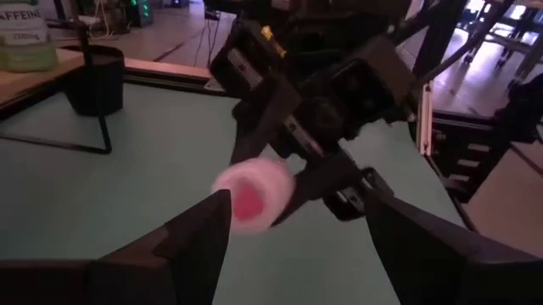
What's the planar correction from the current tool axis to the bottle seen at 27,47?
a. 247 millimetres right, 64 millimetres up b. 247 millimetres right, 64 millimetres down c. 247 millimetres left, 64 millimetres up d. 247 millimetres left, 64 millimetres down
c

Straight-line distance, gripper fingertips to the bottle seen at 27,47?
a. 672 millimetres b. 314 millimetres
b

